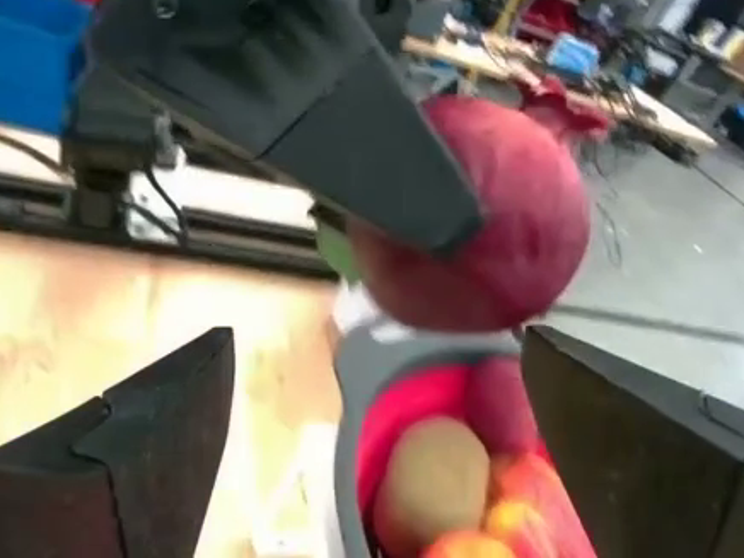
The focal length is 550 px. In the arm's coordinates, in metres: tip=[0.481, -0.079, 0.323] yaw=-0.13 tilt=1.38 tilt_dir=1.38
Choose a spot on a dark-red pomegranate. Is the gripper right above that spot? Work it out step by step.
Dark-red pomegranate: pixel (482, 290)
Going straight down, the gripper lands at: (377, 347)
Error right in the image: about 0.012 m
Error up in the image: about -0.002 m
Image right, in the arm's axes = (cos(yaw), sin(yaw)) = (cos(-0.13), sin(-0.13)) = (0.992, -0.130)
Image up, in the arm's axes = (-sin(yaw), cos(yaw)) = (0.130, 0.992)
Move = error right * image right + error up * image up = 0.012 * (0.992, -0.130) + (-0.002) * (0.130, 0.992) = (0.012, -0.004) m
New position = tip + move = (0.481, -0.079) + (0.012, -0.004) = (0.493, -0.083) m
Length of the move = sqrt(0.012^2 + (-0.004)^2) = 0.013 m
Lined up (within 0.02 m)? 0.013 < 0.02, so yes
